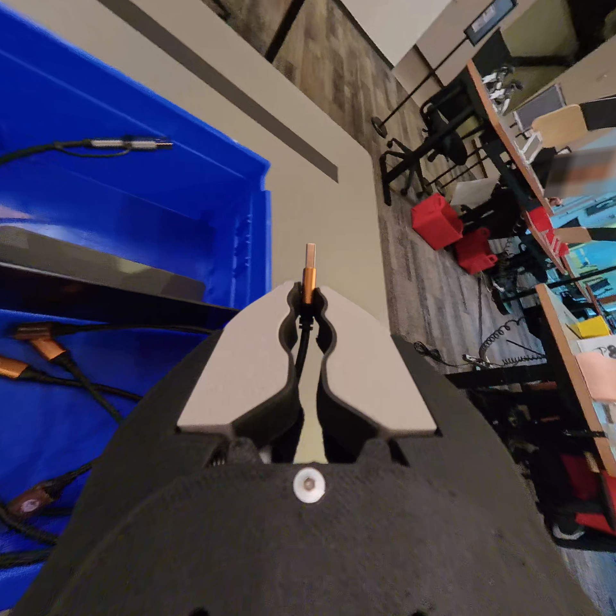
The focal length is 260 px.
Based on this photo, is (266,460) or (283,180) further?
(283,180)

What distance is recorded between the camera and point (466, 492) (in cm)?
5.2

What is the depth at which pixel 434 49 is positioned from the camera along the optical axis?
152.95 inches

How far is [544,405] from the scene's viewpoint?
1686 millimetres

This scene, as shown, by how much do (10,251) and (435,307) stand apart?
239.9 cm

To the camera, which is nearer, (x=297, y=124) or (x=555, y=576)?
(x=555, y=576)

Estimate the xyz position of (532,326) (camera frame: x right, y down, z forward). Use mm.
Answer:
(1118, 93, 1285)

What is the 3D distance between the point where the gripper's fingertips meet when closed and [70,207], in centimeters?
22.9

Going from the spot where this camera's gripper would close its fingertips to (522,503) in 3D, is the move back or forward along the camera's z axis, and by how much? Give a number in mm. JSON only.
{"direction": "back", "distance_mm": 93}

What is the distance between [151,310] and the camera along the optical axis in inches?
7.54

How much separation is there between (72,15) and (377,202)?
2142 millimetres

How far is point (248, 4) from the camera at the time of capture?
6.228 ft

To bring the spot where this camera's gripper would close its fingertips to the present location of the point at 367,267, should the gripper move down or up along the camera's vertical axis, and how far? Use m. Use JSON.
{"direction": "up", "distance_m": 0.064}

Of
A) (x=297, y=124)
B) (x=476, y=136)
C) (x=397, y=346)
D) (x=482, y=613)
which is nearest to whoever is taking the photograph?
(x=482, y=613)

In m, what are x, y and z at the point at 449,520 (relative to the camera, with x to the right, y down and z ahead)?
(0.025, 0.037, 0.045)

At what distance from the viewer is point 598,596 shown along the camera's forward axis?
234.0cm

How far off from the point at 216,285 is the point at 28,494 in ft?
0.61

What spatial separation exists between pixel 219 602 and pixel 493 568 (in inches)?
1.64

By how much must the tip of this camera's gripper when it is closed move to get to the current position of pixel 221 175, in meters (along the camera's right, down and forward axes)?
(-0.082, -0.116, 0.102)

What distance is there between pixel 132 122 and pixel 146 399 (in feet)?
0.75

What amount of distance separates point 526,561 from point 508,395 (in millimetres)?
2559

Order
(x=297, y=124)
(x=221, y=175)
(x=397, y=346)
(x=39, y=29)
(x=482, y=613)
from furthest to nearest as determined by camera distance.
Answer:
(x=297, y=124) > (x=221, y=175) > (x=39, y=29) > (x=397, y=346) > (x=482, y=613)

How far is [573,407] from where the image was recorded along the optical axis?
1004 mm

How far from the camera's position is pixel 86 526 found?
0.153 ft

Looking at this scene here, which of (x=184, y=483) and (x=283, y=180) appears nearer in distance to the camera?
(x=184, y=483)

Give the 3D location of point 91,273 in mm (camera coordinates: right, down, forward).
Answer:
(-172, -27, 205)

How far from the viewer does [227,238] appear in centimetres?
27.0
